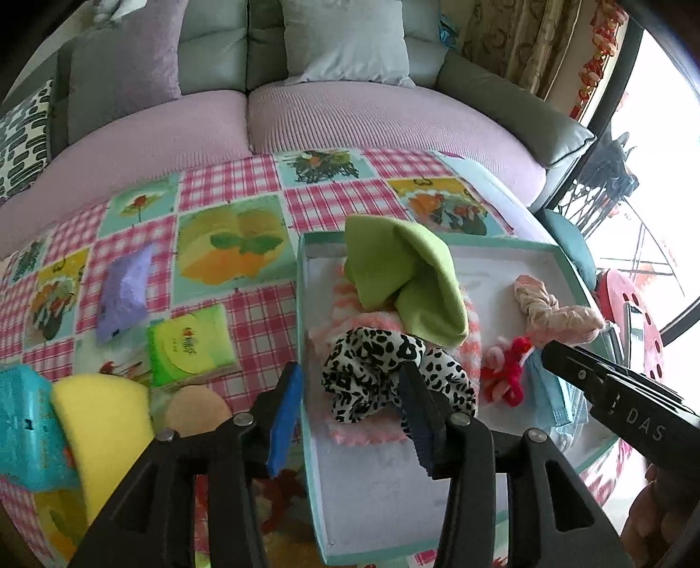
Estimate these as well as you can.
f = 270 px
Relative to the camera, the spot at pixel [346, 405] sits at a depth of 0.14 metres.
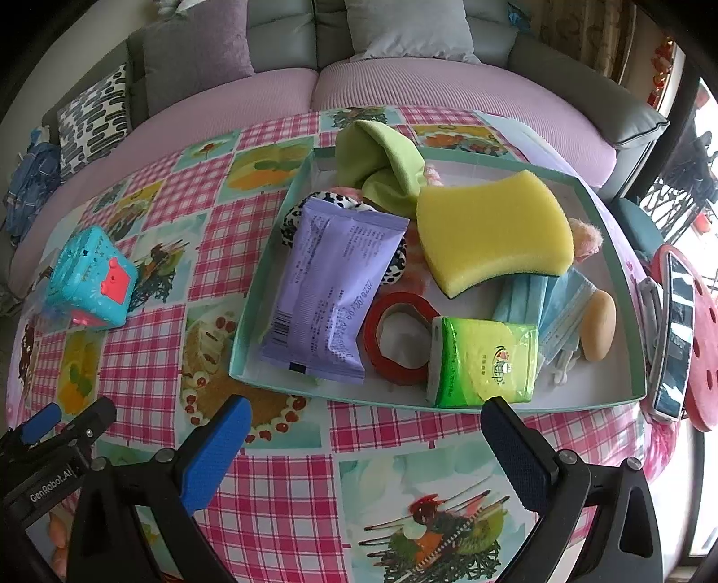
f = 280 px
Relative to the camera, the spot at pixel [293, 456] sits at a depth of 0.16 metres.
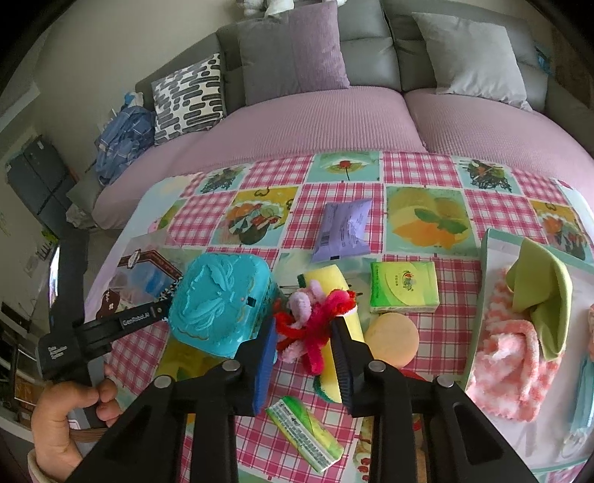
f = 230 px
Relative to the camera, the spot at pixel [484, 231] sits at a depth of 0.22 metres.
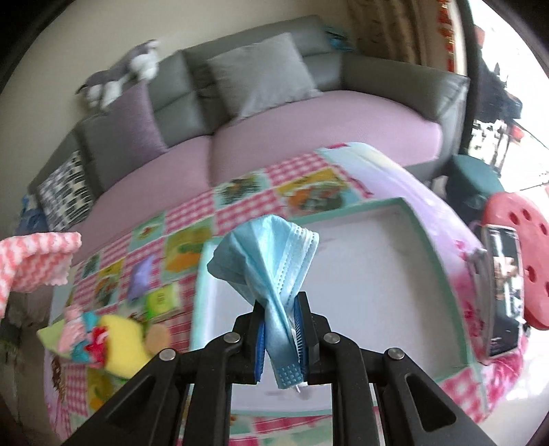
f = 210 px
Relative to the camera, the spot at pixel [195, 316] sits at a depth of 0.24 metres.
